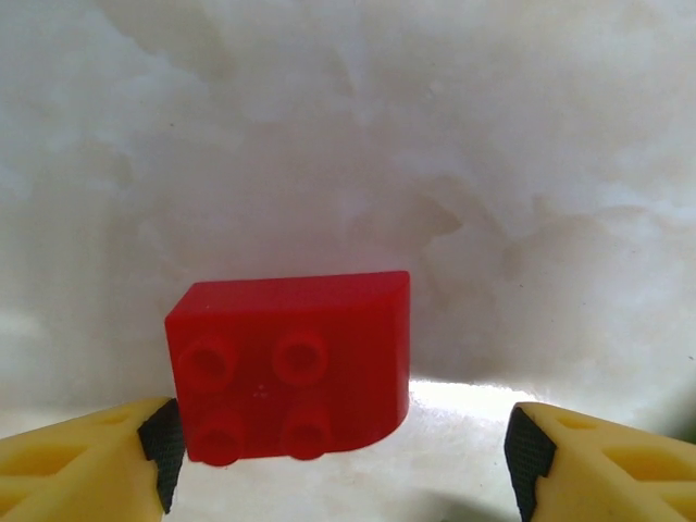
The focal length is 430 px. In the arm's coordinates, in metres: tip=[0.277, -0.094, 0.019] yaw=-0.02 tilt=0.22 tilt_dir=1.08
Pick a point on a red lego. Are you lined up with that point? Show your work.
Red lego: pixel (290, 367)
Spot straight below the gripper: (344, 420)
Offset right in the image ≈ -0.011 m
Offset up in the image ≈ 0.020 m
Image right, in the arm's axes = (cos(yaw), sin(yaw)) = (cos(-0.02), sin(-0.02)) = (1.000, -0.020)
Image up, in the arm's axes = (-sin(yaw), cos(yaw)) = (0.020, 1.000)
Move = offset right × image right + offset up × image up = -0.011 × (1.000, -0.020) + 0.020 × (0.020, 1.000) = (-0.011, 0.020) m
Goal = tip + move = (0.277, -0.094) + (-0.011, 0.020) = (0.266, -0.074) m
Distance to move = √((-0.011)² + 0.020²) = 0.023 m
Lined up (within 0.02 m)? 0.023 ≥ 0.02, so no
